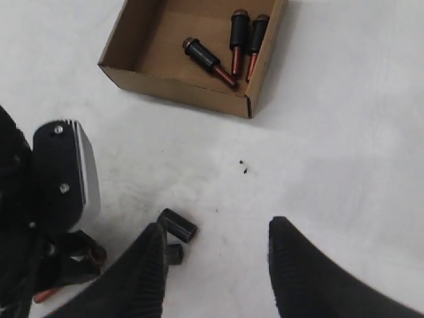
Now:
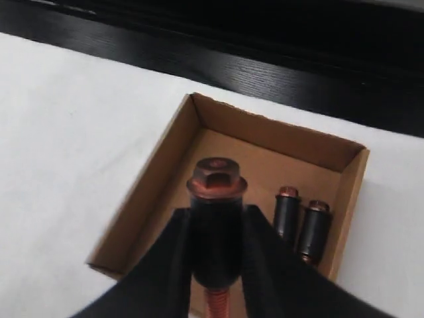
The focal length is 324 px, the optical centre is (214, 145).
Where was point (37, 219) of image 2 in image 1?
[19, 69]
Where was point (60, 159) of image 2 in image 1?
[27, 19]
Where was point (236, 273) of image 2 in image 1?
on the gripper
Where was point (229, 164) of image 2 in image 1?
moved
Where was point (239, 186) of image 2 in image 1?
moved
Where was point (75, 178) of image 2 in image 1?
[44, 32]
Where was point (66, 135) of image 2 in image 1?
out of view
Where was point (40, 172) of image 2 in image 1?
[12, 32]
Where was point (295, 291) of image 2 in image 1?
on the gripper
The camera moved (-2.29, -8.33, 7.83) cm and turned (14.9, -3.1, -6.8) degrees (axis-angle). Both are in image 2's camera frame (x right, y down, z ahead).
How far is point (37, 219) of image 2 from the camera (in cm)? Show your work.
In image 1: (19, 69)
Lens distortion: small
Without the rotation = (19, 69) rotated by (-14.9, 3.1, 6.8) degrees = (53, 135)
Shift in y = 135 - 219 = -84 px
Pixels from centre = 135 - 145 = -10 px
Depth = (focal length * move down - pixels from centre * move ahead) / shift = (324 * (-8.33) - (-10) * 7.83) / (-84) = (-2698.92 - (-78.3)) / (-84) = -2620.62 / (-84) = 31.2 cm
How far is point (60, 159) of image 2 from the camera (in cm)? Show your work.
In image 1: (27, 19)
Lens distortion: small
Without the rotation = (27, 19) rotated by (-14.9, 3.1, 6.8) degrees = (71, 93)
Shift in y = 93 - 159 = -66 px
Pixels from centre = 93 - 145 = -52 px
Depth = (focal length * move down - pixels from centre * move ahead) / shift = (324 * (-8.33) - (-52) * 7.83) / (-66) = (-2698.92 - (-407.16)) / (-66) = -2291.76 / (-66) = 34.7 cm
